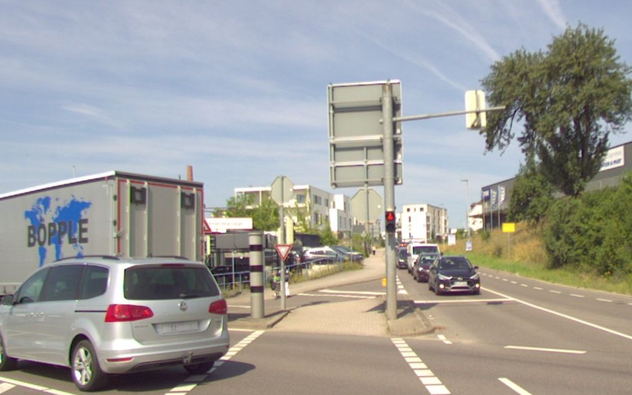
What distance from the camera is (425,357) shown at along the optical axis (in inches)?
412

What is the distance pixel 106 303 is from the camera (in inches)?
311

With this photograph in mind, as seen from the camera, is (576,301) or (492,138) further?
(492,138)

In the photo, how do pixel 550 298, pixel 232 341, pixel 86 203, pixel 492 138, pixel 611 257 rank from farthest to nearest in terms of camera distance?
pixel 492 138 → pixel 611 257 → pixel 550 298 → pixel 86 203 → pixel 232 341

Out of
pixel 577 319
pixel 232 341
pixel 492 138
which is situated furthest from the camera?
pixel 492 138

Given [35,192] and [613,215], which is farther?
[613,215]

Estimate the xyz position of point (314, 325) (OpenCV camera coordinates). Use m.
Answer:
(-0.03, 3.50, 17.38)

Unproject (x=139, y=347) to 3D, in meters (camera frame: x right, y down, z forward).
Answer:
(-1.98, 1.67, 7.21)

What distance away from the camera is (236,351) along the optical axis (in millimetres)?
7772

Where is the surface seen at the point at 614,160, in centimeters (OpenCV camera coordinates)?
(3220, -400, 6449)

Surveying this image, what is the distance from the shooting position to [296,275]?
45.0 metres

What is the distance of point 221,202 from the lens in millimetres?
16873

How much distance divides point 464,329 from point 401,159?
4.74 meters

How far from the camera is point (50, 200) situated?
18261 mm

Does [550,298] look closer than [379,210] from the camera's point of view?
No

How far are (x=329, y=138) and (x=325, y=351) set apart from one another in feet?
22.7

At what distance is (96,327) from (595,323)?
11.7 m

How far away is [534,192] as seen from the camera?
198 feet

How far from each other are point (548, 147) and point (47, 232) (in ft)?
115

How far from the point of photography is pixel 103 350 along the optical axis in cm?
793

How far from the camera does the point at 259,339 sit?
8242 mm

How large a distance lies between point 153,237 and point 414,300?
1110 cm

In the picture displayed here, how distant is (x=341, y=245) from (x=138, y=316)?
69.7 meters
